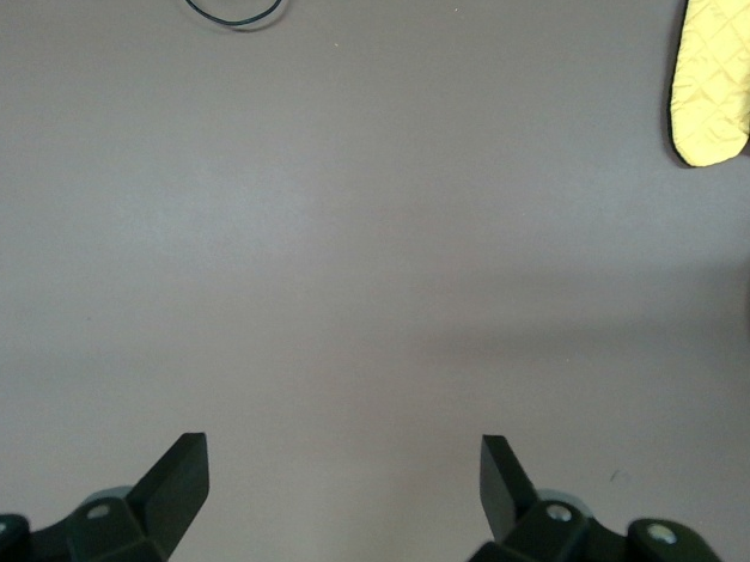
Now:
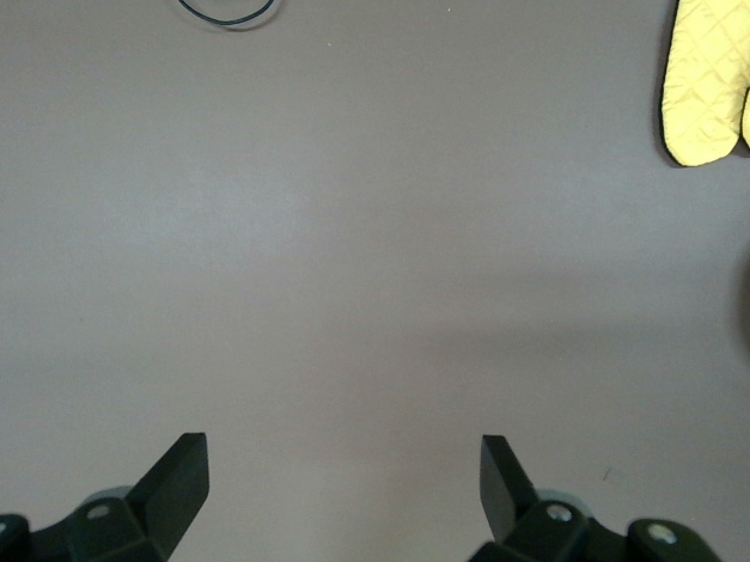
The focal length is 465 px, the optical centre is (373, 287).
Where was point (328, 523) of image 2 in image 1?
[333, 522]
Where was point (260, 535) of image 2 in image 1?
[266, 533]
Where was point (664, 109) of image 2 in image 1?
[673, 109]
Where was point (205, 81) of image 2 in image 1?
[212, 82]
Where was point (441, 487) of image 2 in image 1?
[447, 487]
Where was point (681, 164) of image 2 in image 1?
[689, 164]
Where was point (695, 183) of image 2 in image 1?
[704, 184]
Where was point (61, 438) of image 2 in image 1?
[69, 436]
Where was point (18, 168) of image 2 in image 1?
[27, 168]
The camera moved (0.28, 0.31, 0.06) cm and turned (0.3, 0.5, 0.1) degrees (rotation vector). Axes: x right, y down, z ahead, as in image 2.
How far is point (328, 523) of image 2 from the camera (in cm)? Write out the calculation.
Match in image 1: (333, 522)
Lens distortion: small
With the camera's turn undone = (333, 522) rotated by (-0.3, -0.5, -0.1) degrees = (329, 525)
Parallax in y = 525 − 523 = 2 px, too small to triangulate
Depth ≈ 65.0 cm
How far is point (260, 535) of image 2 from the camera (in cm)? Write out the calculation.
Match in image 1: (266, 533)
Lens distortion: small
With the camera's turn undone = (266, 533) rotated by (-0.3, -0.5, -0.1) degrees = (262, 537)
Parallax in x = 262 − 260 = 2 px, too small to triangulate
Depth ≈ 65.3 cm
